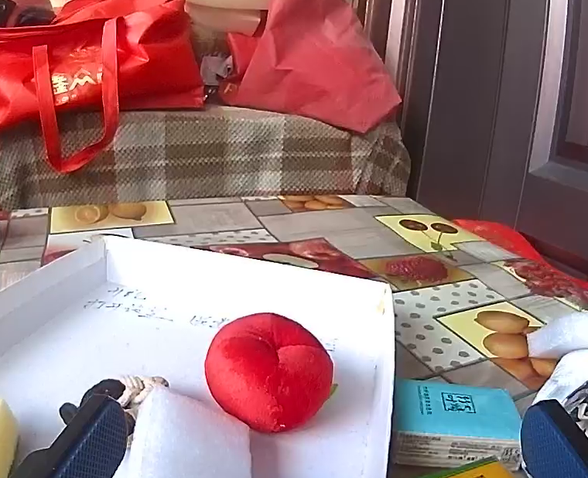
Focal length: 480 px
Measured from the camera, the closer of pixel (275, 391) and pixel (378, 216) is pixel (275, 391).
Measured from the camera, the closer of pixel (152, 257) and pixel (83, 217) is pixel (152, 257).
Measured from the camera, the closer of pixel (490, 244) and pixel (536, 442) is pixel (536, 442).
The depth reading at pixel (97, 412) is 9.6cm.
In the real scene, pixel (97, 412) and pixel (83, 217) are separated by 51.1cm, point to point.
